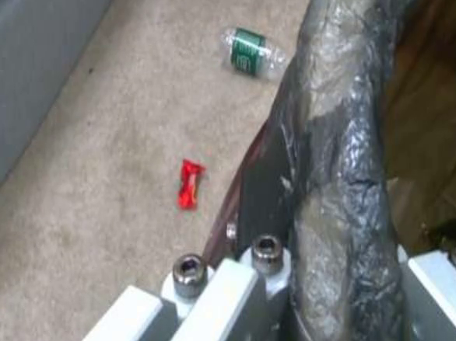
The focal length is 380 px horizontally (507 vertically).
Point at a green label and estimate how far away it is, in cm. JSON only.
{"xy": [247, 46], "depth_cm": 71.0}
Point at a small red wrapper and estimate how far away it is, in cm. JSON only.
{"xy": [191, 168], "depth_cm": 60.6}
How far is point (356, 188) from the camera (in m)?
0.100
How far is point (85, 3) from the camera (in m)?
0.762
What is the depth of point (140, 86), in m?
0.730
